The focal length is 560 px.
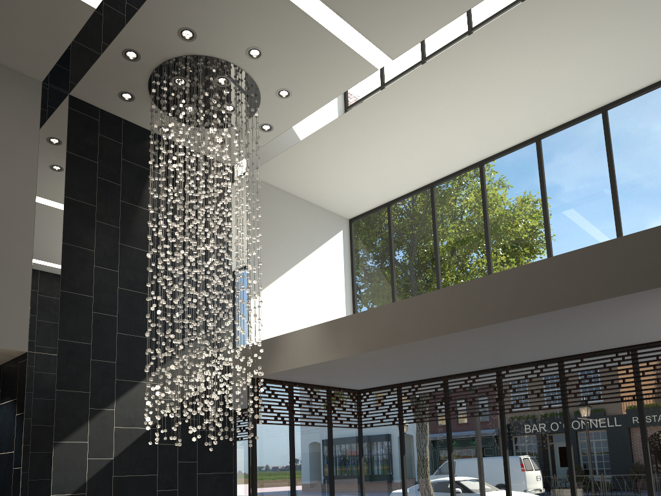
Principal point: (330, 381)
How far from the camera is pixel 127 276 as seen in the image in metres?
6.78

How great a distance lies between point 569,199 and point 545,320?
296cm

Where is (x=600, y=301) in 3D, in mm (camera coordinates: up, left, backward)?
(680, -2300, -4740)

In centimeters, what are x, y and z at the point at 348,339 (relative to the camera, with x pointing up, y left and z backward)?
(51, -21, -668)

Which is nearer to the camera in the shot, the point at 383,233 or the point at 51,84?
the point at 51,84

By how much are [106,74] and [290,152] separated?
2562 mm

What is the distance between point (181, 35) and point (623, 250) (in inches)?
190

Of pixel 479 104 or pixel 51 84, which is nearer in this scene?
pixel 51 84

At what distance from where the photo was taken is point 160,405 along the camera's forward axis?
22.5 feet

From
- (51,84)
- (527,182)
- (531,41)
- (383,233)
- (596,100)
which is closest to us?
(531,41)

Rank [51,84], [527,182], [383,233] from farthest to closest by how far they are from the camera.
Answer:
[383,233]
[527,182]
[51,84]

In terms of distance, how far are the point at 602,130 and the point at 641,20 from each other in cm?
149

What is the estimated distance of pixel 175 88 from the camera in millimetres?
6004

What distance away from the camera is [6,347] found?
5.70m

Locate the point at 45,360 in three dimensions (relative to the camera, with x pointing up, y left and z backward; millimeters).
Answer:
(226, 3053, -5963)

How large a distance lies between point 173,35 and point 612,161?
5365 millimetres

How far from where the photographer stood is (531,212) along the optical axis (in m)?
7.68

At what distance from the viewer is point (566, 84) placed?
6690mm

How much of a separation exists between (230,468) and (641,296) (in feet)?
17.1

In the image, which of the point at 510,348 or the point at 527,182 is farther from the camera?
the point at 527,182

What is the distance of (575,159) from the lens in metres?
7.33

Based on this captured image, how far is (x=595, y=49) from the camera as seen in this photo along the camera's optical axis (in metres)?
6.13

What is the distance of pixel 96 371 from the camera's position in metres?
6.35
